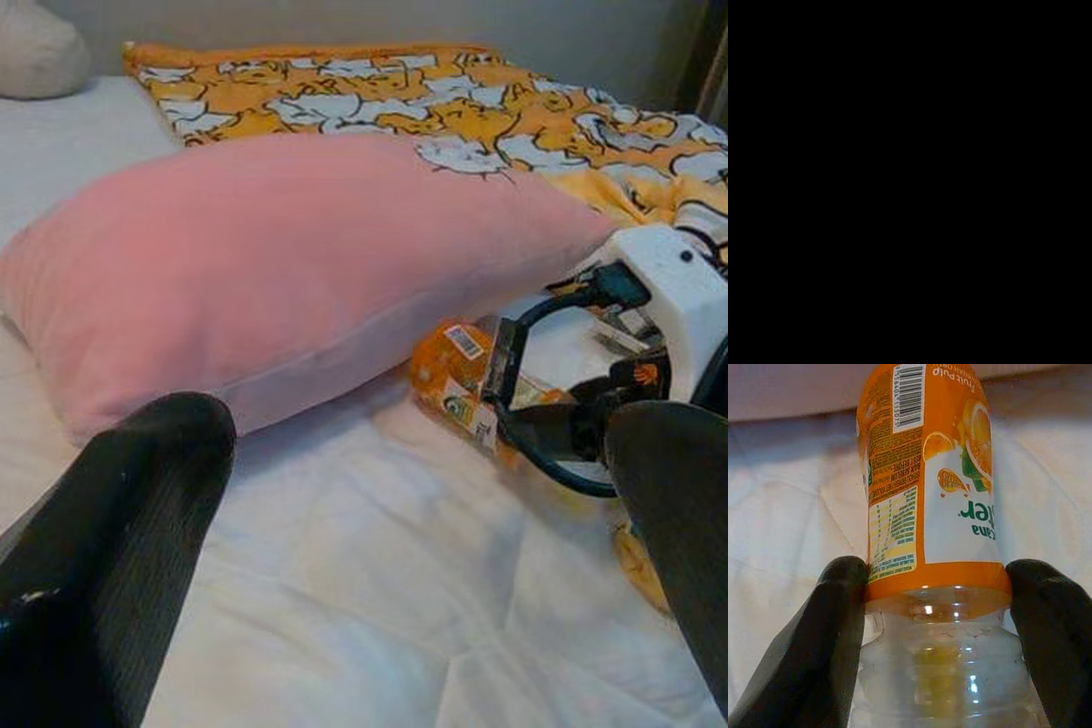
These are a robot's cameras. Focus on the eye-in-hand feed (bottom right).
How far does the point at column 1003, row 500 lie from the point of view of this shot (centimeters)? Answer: 14.5 cm from the camera.
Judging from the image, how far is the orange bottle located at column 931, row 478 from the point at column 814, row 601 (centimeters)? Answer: About 4.8 cm apart.
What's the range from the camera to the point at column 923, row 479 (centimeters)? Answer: The camera is 9.4 cm from the point at column 923, row 479.
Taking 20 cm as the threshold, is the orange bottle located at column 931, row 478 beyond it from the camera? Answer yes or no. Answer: no
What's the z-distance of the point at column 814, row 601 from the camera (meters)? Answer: Around 0.077 m.
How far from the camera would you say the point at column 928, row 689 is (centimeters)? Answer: 8.4 cm or so.
